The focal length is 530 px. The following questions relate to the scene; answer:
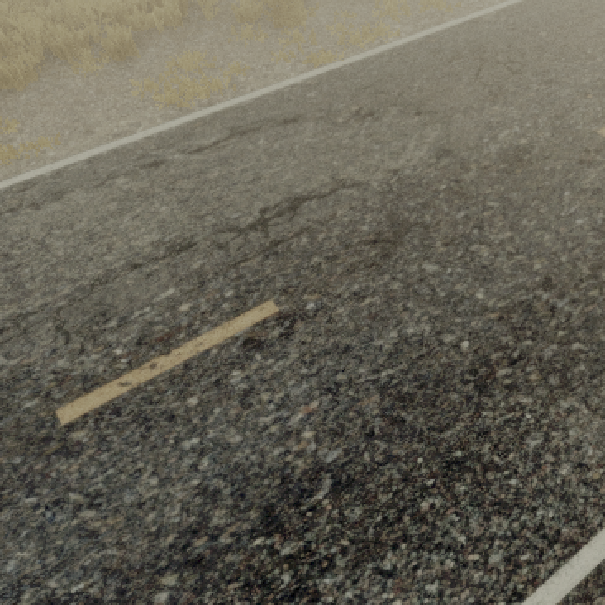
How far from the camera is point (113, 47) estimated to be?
914cm

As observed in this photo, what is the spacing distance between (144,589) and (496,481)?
2.94 m

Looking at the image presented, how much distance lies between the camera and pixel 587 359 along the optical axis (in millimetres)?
4927

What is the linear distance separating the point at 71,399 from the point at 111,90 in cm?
554

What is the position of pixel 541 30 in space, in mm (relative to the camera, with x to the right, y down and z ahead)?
(4056, -4509, 9011)

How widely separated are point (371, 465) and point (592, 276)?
332cm

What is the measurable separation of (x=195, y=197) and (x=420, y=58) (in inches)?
176

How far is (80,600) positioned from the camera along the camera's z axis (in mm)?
3950

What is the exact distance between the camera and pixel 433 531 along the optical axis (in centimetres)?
404

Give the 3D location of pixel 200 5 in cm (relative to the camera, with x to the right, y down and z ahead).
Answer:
(-160, -489, 986)

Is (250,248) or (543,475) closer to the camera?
(543,475)

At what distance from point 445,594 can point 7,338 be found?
471cm

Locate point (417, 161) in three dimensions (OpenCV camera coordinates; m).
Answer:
(1.52, -1.78, 6.94)

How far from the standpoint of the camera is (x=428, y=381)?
4890 mm

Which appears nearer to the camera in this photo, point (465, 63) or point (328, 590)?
point (328, 590)

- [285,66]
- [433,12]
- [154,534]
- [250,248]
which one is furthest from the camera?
[433,12]

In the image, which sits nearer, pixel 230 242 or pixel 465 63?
pixel 230 242

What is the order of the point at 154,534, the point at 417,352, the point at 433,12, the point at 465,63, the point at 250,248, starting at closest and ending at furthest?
1. the point at 154,534
2. the point at 417,352
3. the point at 250,248
4. the point at 465,63
5. the point at 433,12

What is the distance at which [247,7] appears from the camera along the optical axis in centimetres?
985

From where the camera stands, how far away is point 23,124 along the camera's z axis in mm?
8338

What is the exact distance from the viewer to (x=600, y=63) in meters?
8.21

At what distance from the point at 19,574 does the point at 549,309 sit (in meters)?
5.28

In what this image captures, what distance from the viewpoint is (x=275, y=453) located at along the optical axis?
14.9ft
